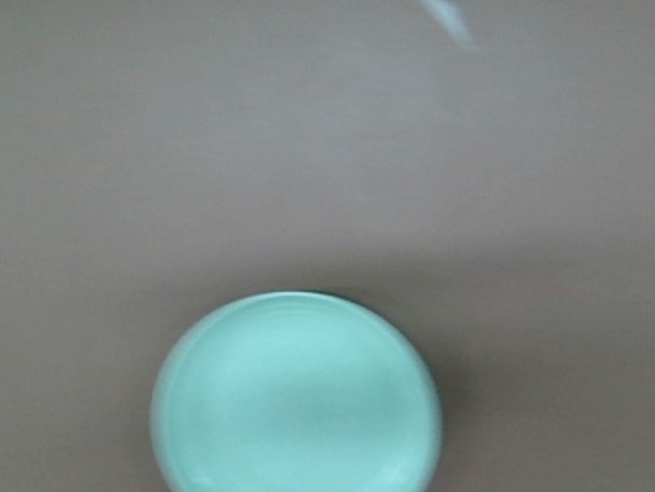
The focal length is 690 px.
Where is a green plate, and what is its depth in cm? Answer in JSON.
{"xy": [298, 416], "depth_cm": 50.1}
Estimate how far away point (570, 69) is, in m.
0.455
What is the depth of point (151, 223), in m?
0.483
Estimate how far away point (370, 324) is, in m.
0.473
